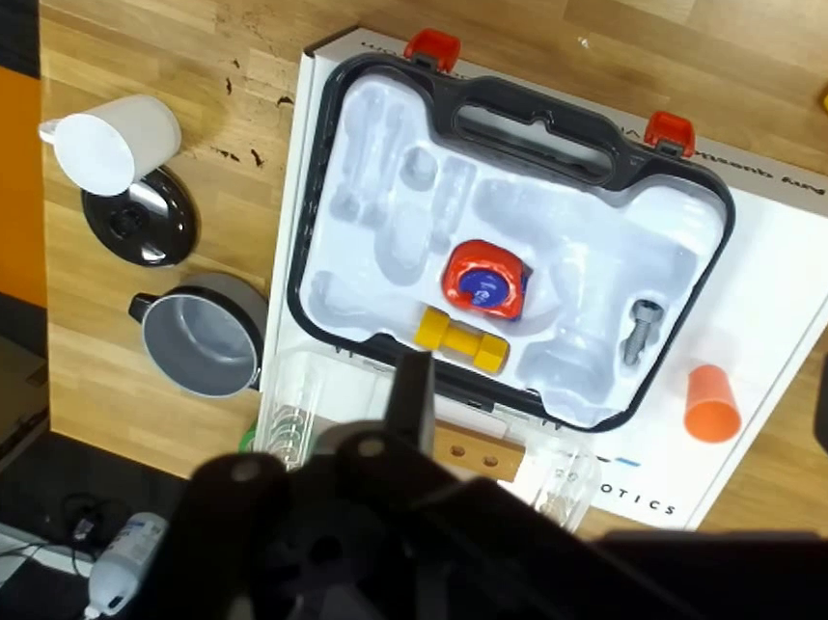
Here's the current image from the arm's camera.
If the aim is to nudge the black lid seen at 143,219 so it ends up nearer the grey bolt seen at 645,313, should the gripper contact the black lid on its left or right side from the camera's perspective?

Left.

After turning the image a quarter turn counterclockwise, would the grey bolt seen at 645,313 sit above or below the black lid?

Above.

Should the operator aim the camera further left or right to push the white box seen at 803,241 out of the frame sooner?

Left.

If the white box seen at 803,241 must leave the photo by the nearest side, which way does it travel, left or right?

Right.

